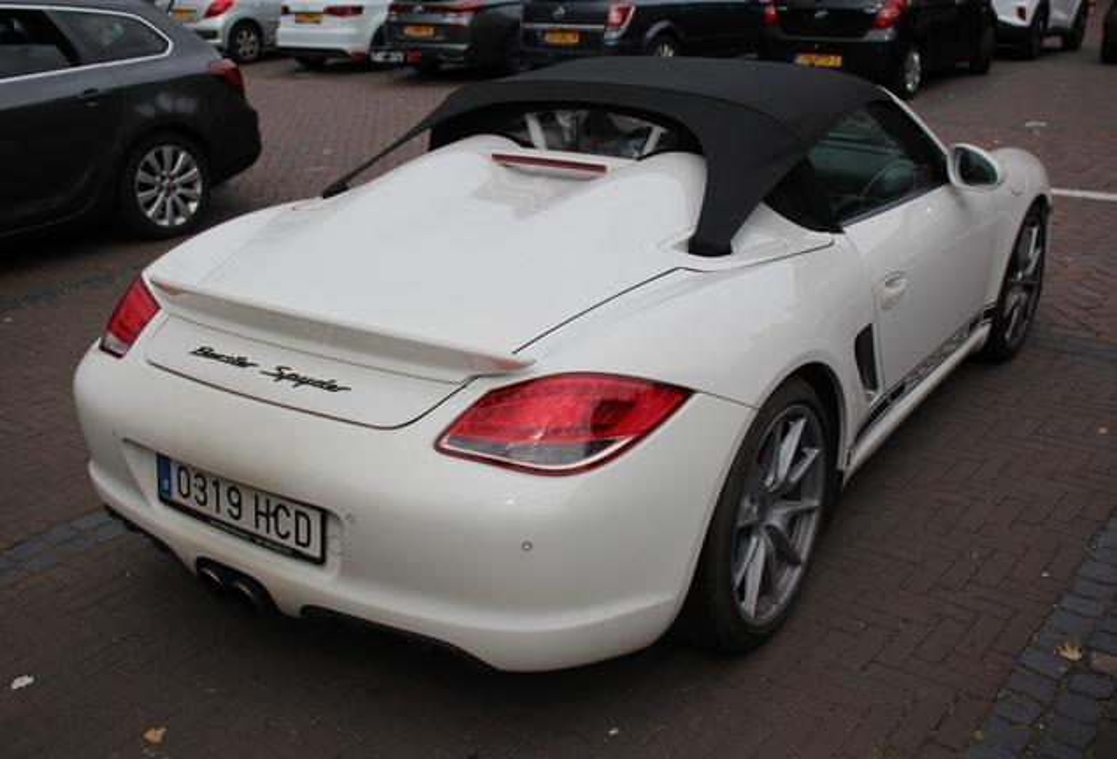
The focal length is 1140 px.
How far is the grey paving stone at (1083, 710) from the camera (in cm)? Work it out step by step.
Opposite edges: (1057, 702), (1102, 715)
True size ≈ 12.0 cm
Size in pixels = √((1102 − 1057)² + (715 − 702)²) = 47 px
Depth = focal length × true size / size in pixels = 1140 × 12.0 / 47 = 291.1 cm
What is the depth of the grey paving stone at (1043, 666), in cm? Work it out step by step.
Opposite edges: (1025, 654), (1067, 671)
True size ≈ 12.4 cm
Size in pixels = √((1067 − 1025)² + (671 − 654)²) = 45 px
Depth = focal length × true size / size in pixels = 1140 × 12.4 / 45 = 314.1 cm
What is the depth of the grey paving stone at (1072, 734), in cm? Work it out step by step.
Opposite edges: (1049, 724), (1093, 739)
True size ≈ 11.6 cm
Size in pixels = √((1093 − 1049)² + (739 − 724)²) = 46 px
Depth = focal length × true size / size in pixels = 1140 × 11.6 / 46 = 287.5 cm
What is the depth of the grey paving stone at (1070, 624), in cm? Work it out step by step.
Opposite edges: (1048, 617), (1091, 630)
True size ≈ 13.0 cm
Size in pixels = √((1091 − 1048)² + (630 − 617)²) = 45 px
Depth = focal length × true size / size in pixels = 1140 × 13.0 / 45 = 329.3 cm
